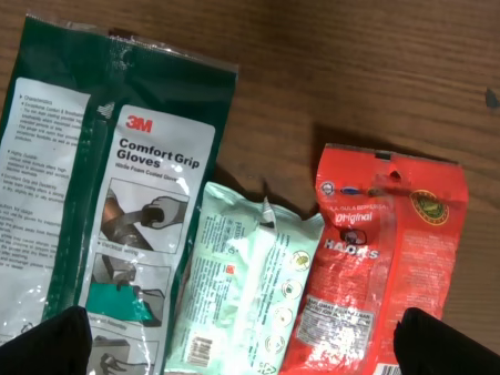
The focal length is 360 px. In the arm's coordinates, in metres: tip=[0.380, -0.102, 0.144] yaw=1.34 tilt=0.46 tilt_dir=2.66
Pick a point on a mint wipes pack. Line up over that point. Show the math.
Mint wipes pack: at (256, 242)
Spot straight below the gripper: (214, 252)
Gap right in the picture ≈ 0.026 m
Gap up in the picture ≈ 0.007 m
Picture right, in the arm's axes = (cos(yaw), sin(yaw)) = (cos(1.34), sin(1.34)) = (0.229, 0.973)
Picture up, in the arm's axes = (-sin(yaw), cos(yaw)) = (-0.973, 0.229)
Move = gap right · picture right + gap up · picture up = 0.026 · (0.229, 0.973) + 0.007 · (-0.973, 0.229) = (-0.001, 0.027) m
Goal = tip + move = (0.380, -0.102) + (-0.001, 0.027) = (0.379, -0.075) m
Distance to move = √((-0.001)² + 0.027²) = 0.027 m
Lined up to begin with (within 0.02 m)? 0.027 ≥ 0.02, so no
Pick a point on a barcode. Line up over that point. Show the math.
Barcode: at (200, 348)
Spot straight below the gripper: (214, 252)
Gap right in the picture ≈ -0.008 m
Gap up in the picture ≈ -0.061 m
Picture right, in the arm's axes = (cos(yaw), sin(yaw)) = (cos(1.34), sin(1.34)) = (0.229, 0.973)
Picture up, in the arm's axes = (-sin(yaw), cos(yaw)) = (-0.973, 0.229)
Move = gap right · picture right + gap up · picture up = -0.008 · (0.229, 0.973) + (-0.061) · (-0.973, 0.229) = (0.058, -0.022) m
Goal = tip + move = (0.380, -0.102) + (0.058, -0.022) = (0.438, -0.124) m
Distance to move = √(0.058² + (-0.022)²) = 0.062 m
Lined up to begin with (within 0.02 m)? 0.062 ≥ 0.02, so no
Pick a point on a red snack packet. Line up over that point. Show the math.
Red snack packet: at (391, 195)
Spot straight below the gripper: (214, 252)
Gap right in the picture ≈ 0.115 m
Gap up in the picture ≈ 0.036 m
Picture right, in the arm's axes = (cos(yaw), sin(yaw)) = (cos(1.34), sin(1.34)) = (0.229, 0.973)
Picture up, in the arm's axes = (-sin(yaw), cos(yaw)) = (-0.973, 0.229)
Move = gap right · picture right + gap up · picture up = 0.115 · (0.229, 0.973) + 0.036 · (-0.973, 0.229) = (-0.009, 0.120) m
Goal = tip + move = (0.380, -0.102) + (-0.009, 0.120) = (0.371, 0.018) m
Distance to move = √((-0.009)² + 0.120²) = 0.120 m
Lined up to begin with (within 0.02 m)? 0.120 ≥ 0.02, so no
